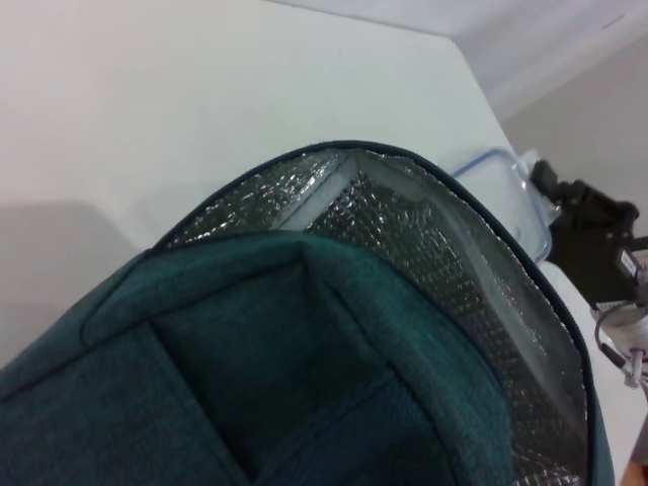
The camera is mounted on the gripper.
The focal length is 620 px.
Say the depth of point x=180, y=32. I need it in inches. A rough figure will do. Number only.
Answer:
18
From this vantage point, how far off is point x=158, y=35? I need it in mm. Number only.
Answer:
440
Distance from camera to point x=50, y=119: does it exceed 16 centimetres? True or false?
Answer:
true
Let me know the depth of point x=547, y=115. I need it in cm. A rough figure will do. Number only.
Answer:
146
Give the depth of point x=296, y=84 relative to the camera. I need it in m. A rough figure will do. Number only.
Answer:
0.54
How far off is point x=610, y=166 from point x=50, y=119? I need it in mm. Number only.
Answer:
1366
